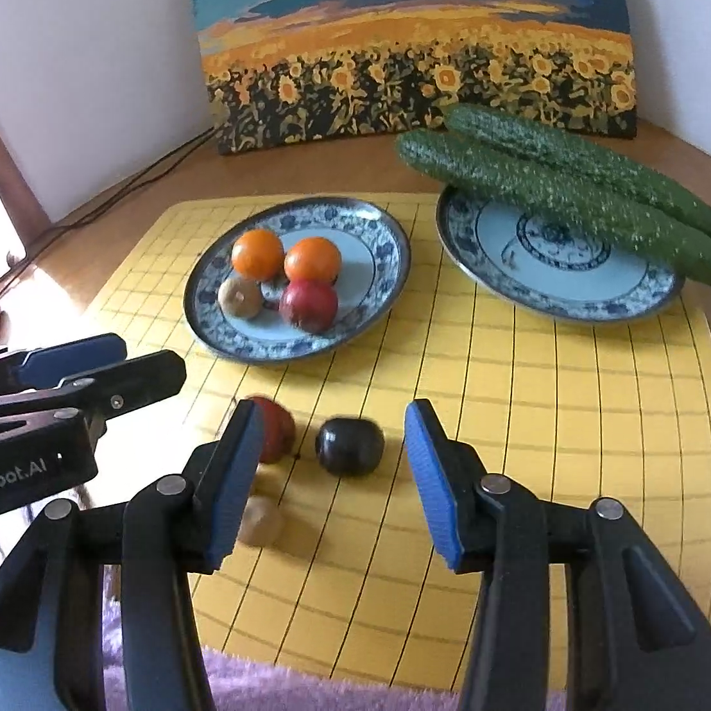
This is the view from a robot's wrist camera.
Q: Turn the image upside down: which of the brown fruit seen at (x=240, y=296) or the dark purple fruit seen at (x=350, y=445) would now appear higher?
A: The dark purple fruit.
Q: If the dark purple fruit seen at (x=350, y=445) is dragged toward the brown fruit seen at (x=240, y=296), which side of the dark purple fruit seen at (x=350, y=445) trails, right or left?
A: Right.
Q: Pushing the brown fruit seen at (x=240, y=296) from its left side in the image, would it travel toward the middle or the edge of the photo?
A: The middle.
